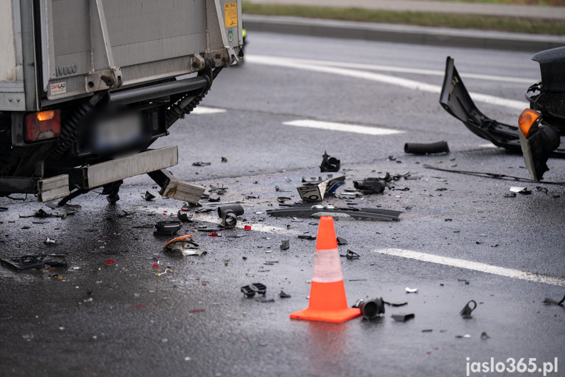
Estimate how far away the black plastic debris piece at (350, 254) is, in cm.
1121.1
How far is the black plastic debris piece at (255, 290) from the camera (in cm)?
975.0
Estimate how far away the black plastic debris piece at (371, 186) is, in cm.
1493.7
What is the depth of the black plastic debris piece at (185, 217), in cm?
1308.6
